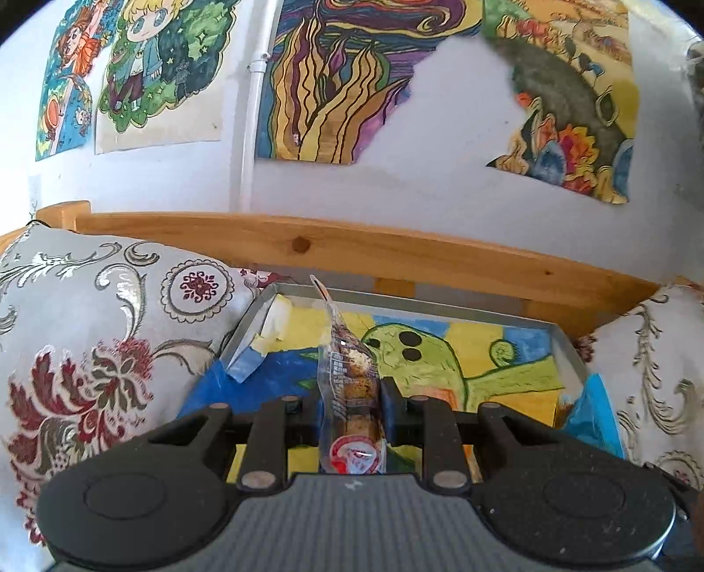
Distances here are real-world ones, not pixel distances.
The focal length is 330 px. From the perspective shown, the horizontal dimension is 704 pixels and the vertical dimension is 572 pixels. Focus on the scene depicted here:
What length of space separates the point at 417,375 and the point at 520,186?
0.28 metres

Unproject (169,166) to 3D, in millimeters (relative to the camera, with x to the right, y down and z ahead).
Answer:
(-270, -203, 387)

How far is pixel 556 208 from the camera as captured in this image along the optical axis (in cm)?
37.1

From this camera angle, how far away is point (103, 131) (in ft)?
1.19

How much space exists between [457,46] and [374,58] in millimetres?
109

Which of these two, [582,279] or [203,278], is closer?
[203,278]

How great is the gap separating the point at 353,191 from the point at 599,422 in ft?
1.17

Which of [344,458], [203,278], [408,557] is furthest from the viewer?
[203,278]

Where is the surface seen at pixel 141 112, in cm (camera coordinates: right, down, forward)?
(-32.7, -29.5, 35.2)

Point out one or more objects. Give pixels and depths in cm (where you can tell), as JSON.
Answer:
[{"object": "clear snack packet", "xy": [347, 387]}, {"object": "wooden rail", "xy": [352, 251], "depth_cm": 35.3}, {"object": "grey tray", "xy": [567, 348], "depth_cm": 32.3}]

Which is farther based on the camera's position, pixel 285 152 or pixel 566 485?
pixel 285 152

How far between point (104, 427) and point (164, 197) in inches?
13.91

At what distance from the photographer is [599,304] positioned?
342 millimetres

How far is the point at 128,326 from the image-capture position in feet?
0.74

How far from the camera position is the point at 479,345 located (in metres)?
0.35

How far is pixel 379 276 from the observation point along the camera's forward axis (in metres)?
0.36

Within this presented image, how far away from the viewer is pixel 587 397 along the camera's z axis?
0.14 meters

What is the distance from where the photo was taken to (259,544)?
4.1cm
